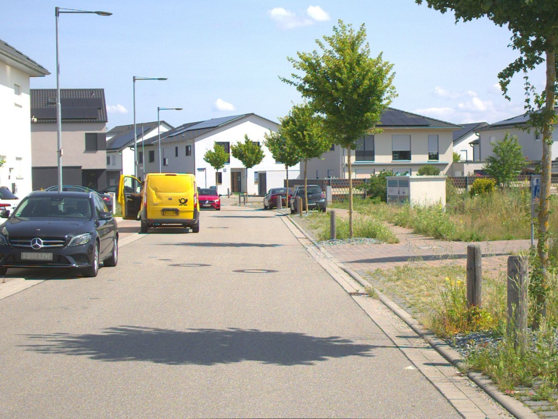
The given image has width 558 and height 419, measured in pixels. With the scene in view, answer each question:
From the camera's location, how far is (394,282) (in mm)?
18953

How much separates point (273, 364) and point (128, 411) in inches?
93.2

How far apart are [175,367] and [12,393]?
1.76 meters

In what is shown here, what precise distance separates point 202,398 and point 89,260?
1138 cm

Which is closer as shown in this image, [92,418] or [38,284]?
[92,418]

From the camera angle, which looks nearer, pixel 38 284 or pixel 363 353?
pixel 363 353

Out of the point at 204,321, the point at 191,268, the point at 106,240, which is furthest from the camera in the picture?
the point at 191,268

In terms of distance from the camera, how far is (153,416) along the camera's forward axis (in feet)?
26.2

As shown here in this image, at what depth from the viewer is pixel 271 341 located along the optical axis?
39.1ft

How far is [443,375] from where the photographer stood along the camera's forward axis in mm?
9831

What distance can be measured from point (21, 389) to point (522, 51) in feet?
18.3

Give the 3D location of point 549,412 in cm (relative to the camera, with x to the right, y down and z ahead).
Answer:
(181, 136, 803)

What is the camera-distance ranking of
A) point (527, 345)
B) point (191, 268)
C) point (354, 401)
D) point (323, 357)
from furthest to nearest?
point (191, 268) > point (323, 357) > point (527, 345) > point (354, 401)

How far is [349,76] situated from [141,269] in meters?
11.0

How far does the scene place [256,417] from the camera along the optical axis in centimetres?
802

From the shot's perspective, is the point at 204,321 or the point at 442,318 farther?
the point at 204,321

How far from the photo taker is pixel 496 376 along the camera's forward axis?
30.6 ft

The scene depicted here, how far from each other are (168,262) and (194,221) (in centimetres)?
1501

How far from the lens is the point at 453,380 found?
9.58 metres

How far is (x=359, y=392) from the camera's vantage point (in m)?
8.93

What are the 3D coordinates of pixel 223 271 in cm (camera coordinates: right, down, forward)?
(-101, 113, 2181)

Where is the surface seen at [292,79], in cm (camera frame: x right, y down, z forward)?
(35, -345, 3198)

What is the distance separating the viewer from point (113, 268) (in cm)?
2233
